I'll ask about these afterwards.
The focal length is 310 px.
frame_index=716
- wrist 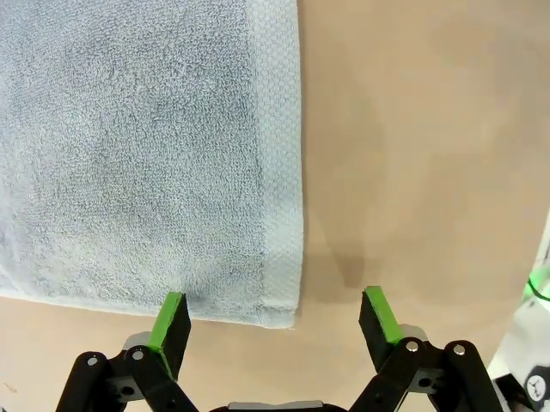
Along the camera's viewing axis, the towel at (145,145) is 4.9 in out.
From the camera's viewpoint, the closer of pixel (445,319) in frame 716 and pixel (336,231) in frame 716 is pixel (336,231) in frame 716.
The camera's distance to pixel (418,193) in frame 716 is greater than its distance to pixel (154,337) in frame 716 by 1.2 in.
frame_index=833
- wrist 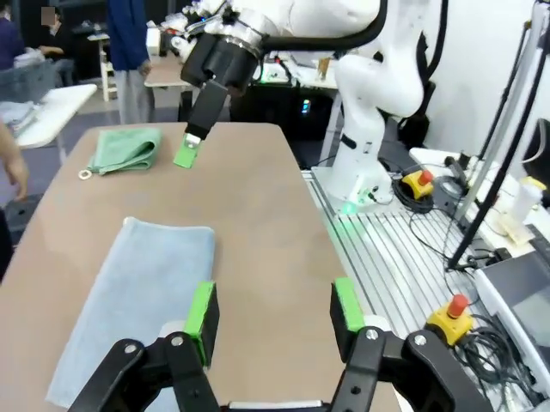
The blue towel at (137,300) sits 16.2 in from the camera.
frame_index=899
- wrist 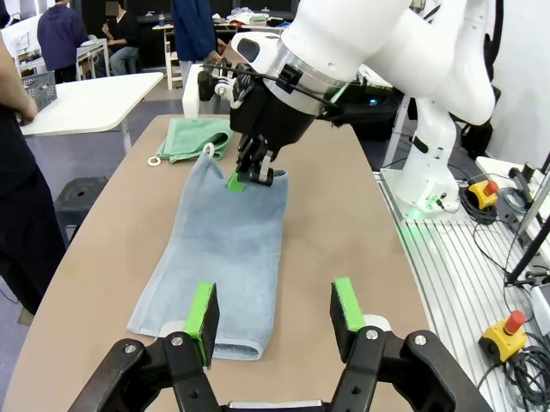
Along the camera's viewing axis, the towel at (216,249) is 19.7 in out.
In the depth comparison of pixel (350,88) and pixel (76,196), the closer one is pixel (76,196).
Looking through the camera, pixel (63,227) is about 50.8 in away.
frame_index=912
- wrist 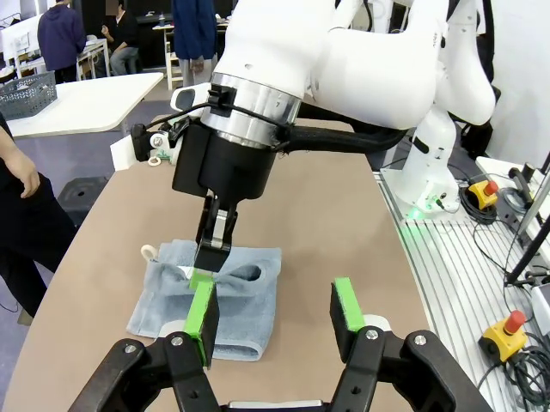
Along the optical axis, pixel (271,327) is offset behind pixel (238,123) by 5.8 in.
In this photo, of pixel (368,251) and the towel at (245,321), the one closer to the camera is the towel at (245,321).
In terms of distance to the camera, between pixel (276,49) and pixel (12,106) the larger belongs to pixel (12,106).
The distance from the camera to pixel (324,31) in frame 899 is 9.5 in.
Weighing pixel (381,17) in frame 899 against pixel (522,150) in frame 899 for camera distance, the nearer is pixel (381,17) in frame 899.
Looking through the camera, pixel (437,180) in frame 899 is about 30.5 in away.
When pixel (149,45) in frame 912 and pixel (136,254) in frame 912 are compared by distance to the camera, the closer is pixel (136,254) in frame 912.
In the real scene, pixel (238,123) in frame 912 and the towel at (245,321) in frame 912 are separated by 10.6 in, point to point.
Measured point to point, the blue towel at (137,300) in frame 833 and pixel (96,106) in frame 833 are 145.1 in apart.
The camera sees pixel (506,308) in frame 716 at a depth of 6.4 in.
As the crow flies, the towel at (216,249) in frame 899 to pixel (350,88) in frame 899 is 62.7 in.
